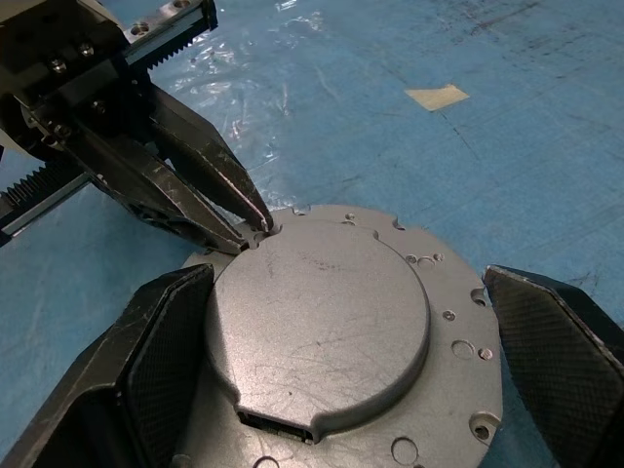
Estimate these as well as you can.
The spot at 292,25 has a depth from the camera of 0.32 m.
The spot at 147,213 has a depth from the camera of 0.12 m.
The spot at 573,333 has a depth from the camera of 0.07 m.
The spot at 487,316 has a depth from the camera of 0.09 m.
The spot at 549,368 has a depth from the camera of 0.07 m.
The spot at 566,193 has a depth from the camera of 0.16 m.
